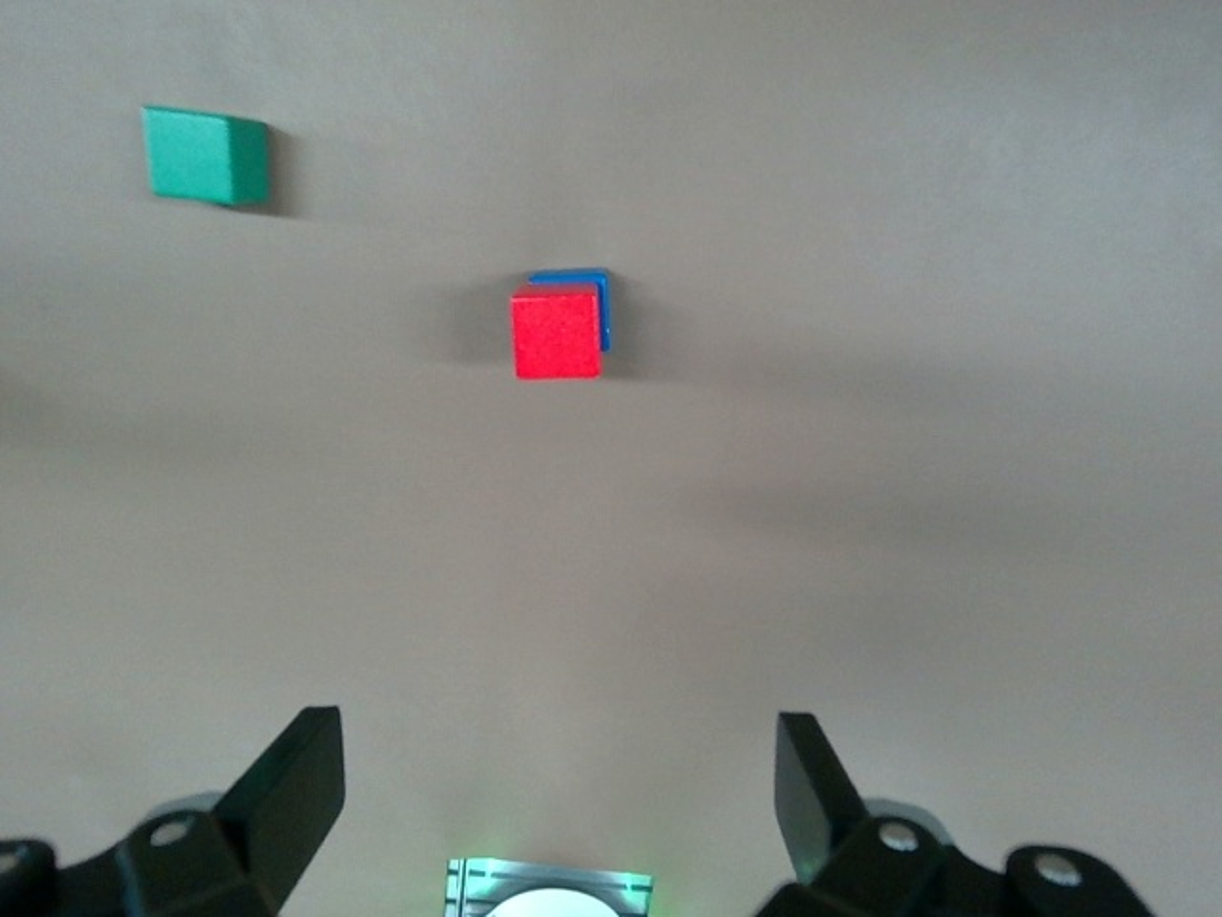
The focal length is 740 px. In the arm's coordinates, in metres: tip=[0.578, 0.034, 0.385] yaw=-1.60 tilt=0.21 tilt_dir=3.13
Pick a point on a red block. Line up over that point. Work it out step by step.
Red block: at (554, 316)
Spot straight below the gripper: (592, 372)
Gap right in the image ≈ -0.019 m
Gap up in the image ≈ 0.053 m
Image right, in the arm's axes = (cos(yaw), sin(yaw)) = (cos(-1.60), sin(-1.60)) = (-0.029, -1.000)
Image up, in the arm's axes = (-sin(yaw), cos(yaw)) = (1.000, -0.029)
Move = gap right · image right + gap up · image up = -0.019 · (-0.029, -1.000) + 0.053 · (1.000, -0.029) = (0.054, 0.017) m
New position = tip + move = (0.578, 0.034) + (0.054, 0.017) = (0.632, 0.051) m
Length of the move = √(0.054² + 0.017²) = 0.057 m
Lined up before moving (within 0.02 m)? 0.057 ≥ 0.02, so no
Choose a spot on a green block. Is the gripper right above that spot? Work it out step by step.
Green block: at (205, 157)
Spot straight below the gripper: (592, 372)
Gap right in the image ≈ -0.223 m
Gap up in the image ≈ 0.143 m
Image right, in the arm's axes = (cos(yaw), sin(yaw)) = (cos(-1.60), sin(-1.60)) = (-0.029, -1.000)
Image up, in the arm's axes = (-sin(yaw), cos(yaw)) = (1.000, -0.029)
Move = gap right · image right + gap up · image up = -0.223 · (-0.029, -1.000) + 0.143 · (1.000, -0.029) = (0.149, 0.219) m
New position = tip + move = (0.578, 0.034) + (0.149, 0.219) = (0.727, 0.253) m
Length of the move = √(0.149² + 0.219²) = 0.265 m
Lined up (within 0.02 m)? 0.265 ≥ 0.02, so no
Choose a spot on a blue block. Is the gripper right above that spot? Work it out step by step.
Blue block: at (575, 276)
Spot straight below the gripper: (592, 372)
Gap right in the image ≈ -0.009 m
Gap up in the image ≈ 0.070 m
Image right, in the arm's axes = (cos(yaw), sin(yaw)) = (cos(-1.60), sin(-1.60)) = (-0.029, -1.000)
Image up, in the arm's axes = (-sin(yaw), cos(yaw)) = (1.000, -0.029)
Move = gap right · image right + gap up · image up = -0.009 · (-0.029, -1.000) + 0.070 · (1.000, -0.029) = (0.070, 0.007) m
New position = tip + move = (0.578, 0.034) + (0.070, 0.007) = (0.648, 0.041) m
Length of the move = √(0.070² + 0.007²) = 0.070 m
Lined up (within 0.02 m)? 0.070 ≥ 0.02, so no
